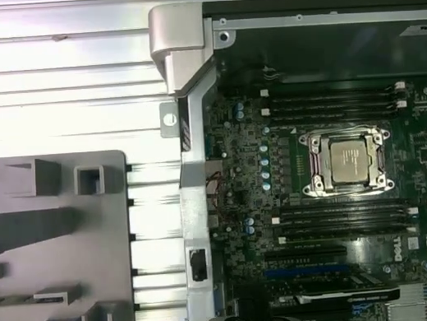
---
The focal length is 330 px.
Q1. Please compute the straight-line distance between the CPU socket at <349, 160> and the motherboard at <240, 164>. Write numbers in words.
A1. Twelve centimetres

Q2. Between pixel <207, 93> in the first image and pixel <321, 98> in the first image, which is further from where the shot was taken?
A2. Pixel <321, 98> in the first image

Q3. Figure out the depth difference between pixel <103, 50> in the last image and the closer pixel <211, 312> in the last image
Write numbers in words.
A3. Nineteen centimetres

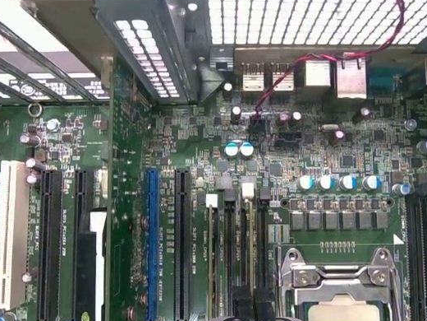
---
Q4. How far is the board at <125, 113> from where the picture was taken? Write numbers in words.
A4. Fifteen centimetres

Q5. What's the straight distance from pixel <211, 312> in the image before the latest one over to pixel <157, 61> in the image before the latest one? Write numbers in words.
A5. Seventeen centimetres

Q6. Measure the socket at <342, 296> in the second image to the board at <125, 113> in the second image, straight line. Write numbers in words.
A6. Sixteen centimetres

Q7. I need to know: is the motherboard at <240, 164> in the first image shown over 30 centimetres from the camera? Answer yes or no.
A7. Yes

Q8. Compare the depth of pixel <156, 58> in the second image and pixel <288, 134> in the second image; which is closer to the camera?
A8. Pixel <156, 58> in the second image

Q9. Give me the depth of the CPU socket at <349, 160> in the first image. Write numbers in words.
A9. Thirty-five centimetres

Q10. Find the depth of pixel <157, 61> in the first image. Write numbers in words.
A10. Twenty-three centimetres

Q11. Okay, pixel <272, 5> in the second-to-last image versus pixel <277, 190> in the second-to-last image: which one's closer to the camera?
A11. Pixel <272, 5> in the second-to-last image

